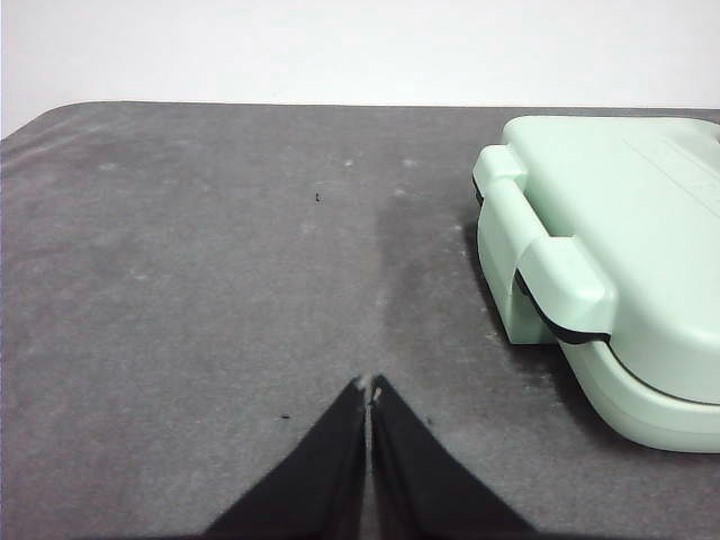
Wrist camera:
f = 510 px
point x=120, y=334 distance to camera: 301 mm.
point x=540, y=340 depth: 293 mm.
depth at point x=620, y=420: 220 mm.
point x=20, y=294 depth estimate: 330 mm.
